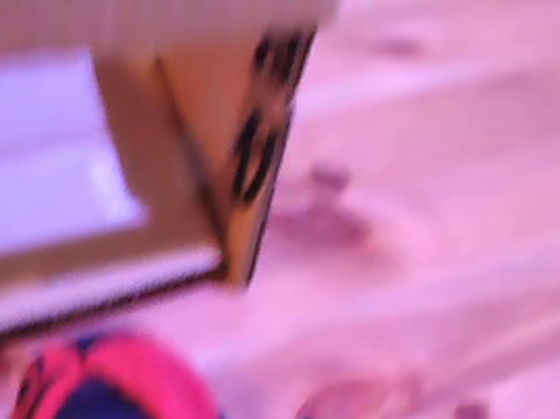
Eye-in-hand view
| camera-nearest of the point at 272,403 and the point at 382,276 | The point at 272,403 |
| the point at 486,193–the point at 11,127 distance | 18 cm |
| camera-to-point at 486,193 distance | 37 cm |
